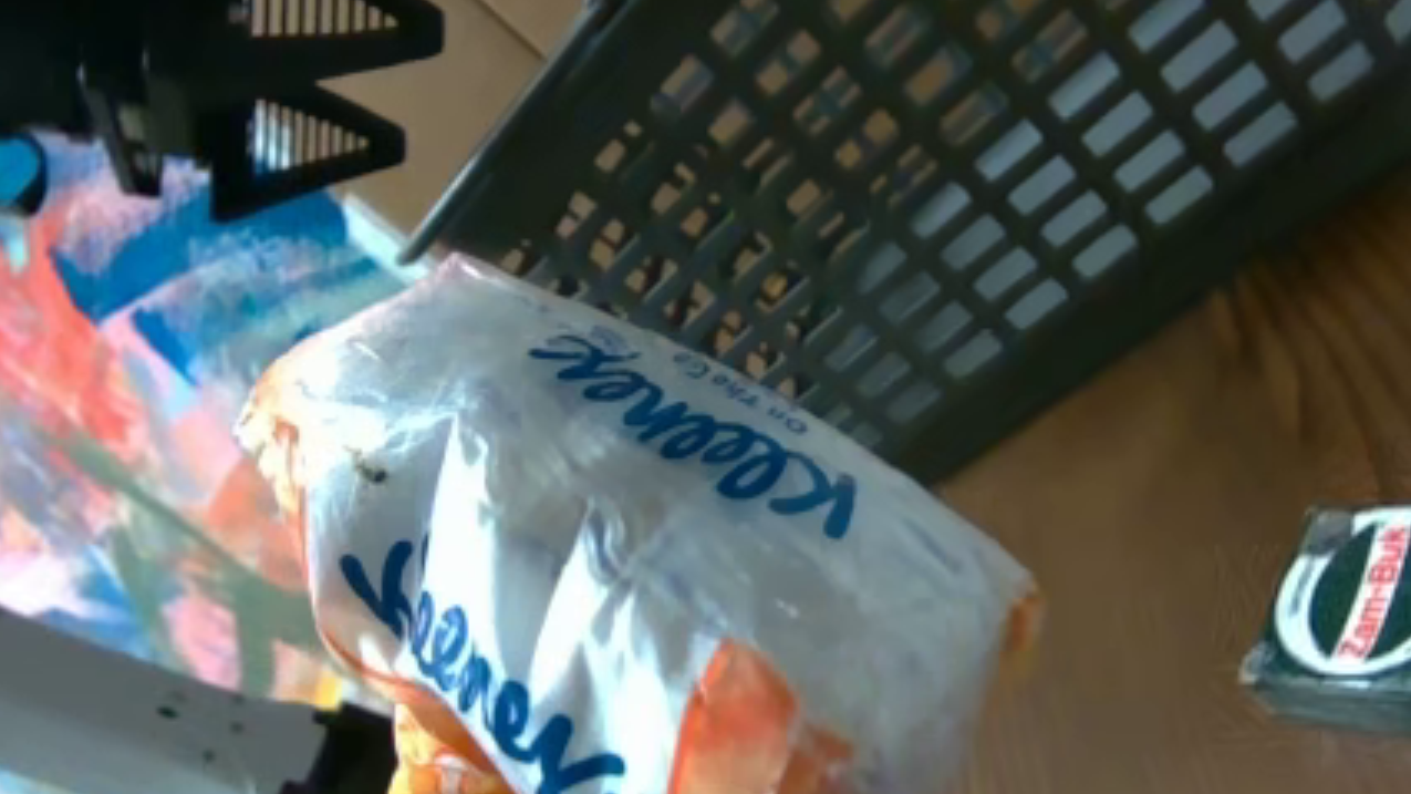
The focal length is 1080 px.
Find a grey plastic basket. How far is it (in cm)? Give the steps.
Location: (914, 137)
Opposite edges: (446, 192), (1346, 192)
Span in pixels = 1346 - 446 = 900 px
Real span: about 36.9 cm
Distance = focal length * real span / span in pixels = 1080 * 36.9 / 900 = 44.3 cm
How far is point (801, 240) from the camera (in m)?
0.461
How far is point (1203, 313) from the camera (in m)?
0.471
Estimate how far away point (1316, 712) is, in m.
0.305
